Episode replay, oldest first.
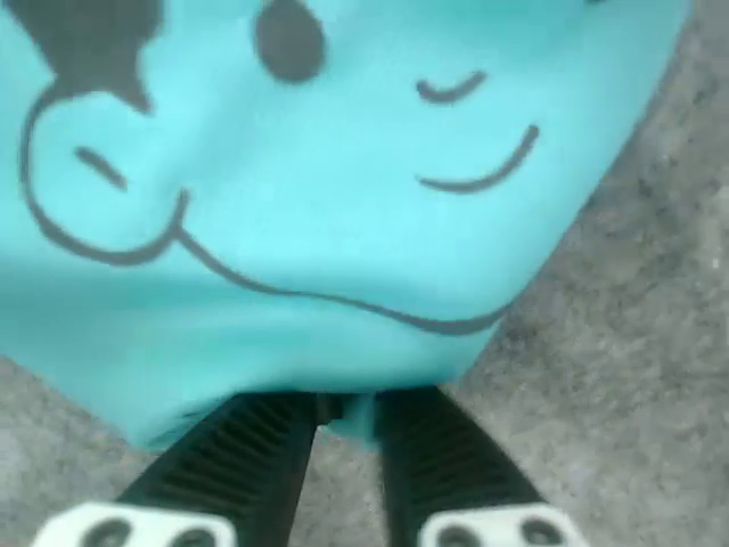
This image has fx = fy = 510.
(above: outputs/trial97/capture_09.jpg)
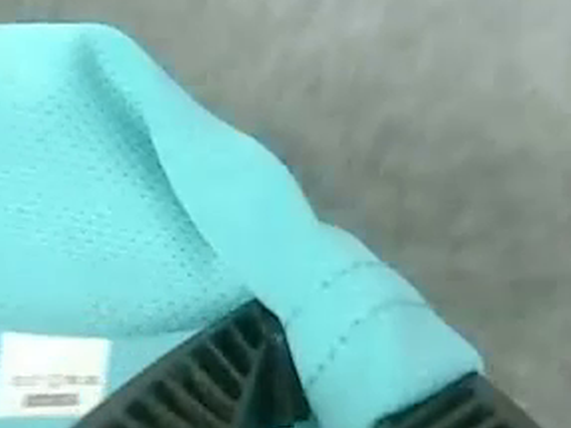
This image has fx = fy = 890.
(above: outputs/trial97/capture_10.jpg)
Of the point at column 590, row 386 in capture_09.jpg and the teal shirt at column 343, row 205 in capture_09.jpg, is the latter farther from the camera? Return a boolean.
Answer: False
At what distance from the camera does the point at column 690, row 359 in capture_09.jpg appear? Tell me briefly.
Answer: I'd say 5.1 inches.
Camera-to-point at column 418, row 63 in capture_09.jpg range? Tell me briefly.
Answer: It's 3.8 inches away.
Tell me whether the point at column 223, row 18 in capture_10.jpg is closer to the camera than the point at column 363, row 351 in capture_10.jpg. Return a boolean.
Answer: False
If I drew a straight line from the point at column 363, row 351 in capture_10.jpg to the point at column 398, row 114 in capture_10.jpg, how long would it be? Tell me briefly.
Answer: The distance is about 10.6 inches.
